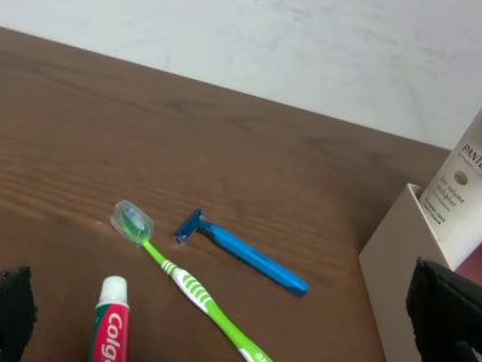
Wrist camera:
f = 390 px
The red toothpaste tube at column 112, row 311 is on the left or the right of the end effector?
left
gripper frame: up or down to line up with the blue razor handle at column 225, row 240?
down
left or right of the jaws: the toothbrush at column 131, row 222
left
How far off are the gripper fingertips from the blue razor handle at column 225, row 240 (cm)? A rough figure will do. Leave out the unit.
24
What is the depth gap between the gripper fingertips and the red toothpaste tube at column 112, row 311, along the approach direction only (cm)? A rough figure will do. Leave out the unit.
10
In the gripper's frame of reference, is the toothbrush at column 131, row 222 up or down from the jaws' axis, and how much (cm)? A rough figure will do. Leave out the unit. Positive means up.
-12
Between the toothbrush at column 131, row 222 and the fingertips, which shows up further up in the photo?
the toothbrush at column 131, row 222
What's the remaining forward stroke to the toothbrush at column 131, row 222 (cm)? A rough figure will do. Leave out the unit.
18
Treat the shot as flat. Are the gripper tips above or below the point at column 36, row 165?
below
